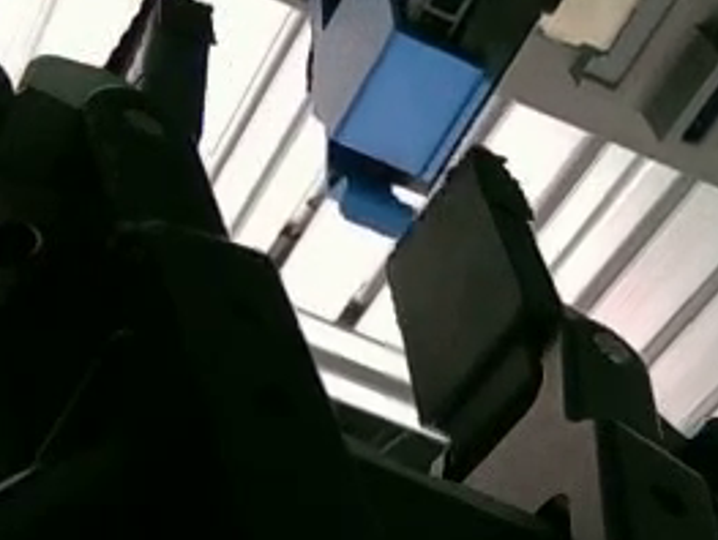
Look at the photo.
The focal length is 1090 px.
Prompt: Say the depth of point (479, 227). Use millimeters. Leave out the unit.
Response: 147

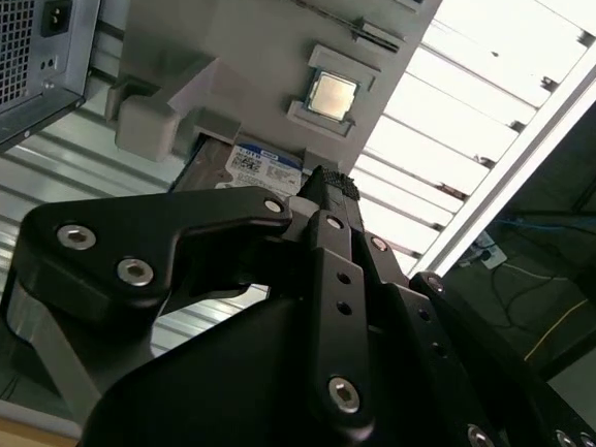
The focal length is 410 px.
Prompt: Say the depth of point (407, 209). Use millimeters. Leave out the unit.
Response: 407

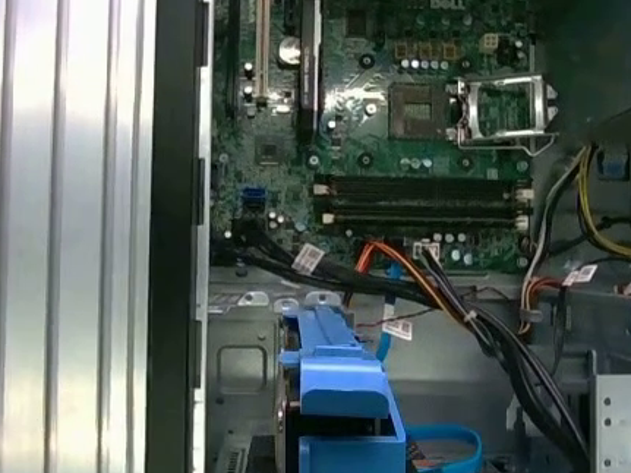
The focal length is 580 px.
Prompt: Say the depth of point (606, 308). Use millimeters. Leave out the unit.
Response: 340

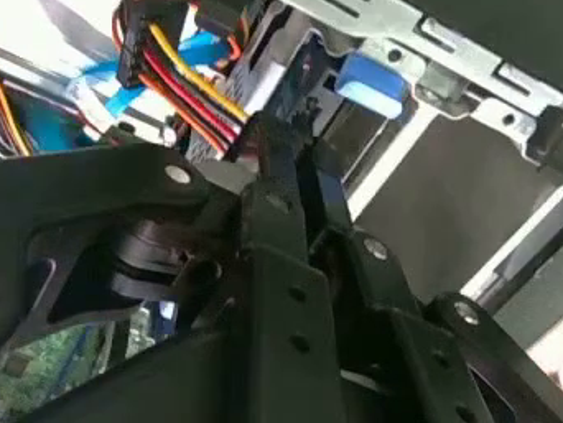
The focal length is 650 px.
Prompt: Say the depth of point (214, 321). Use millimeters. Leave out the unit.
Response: 98

